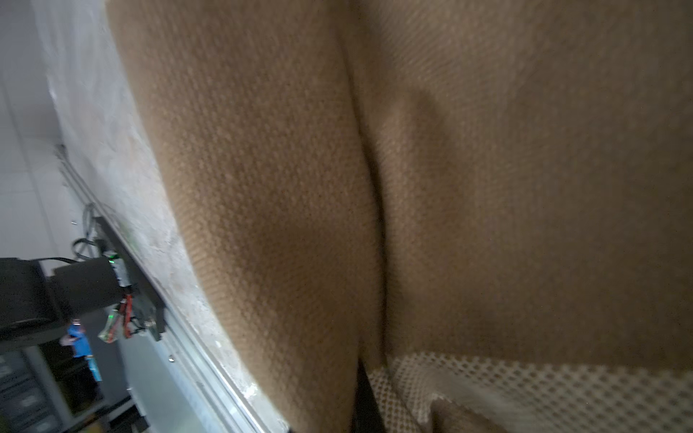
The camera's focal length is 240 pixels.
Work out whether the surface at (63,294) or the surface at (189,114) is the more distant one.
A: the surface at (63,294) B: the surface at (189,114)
A
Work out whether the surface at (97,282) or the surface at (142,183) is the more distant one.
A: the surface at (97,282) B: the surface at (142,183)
A
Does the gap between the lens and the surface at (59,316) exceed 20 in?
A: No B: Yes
A
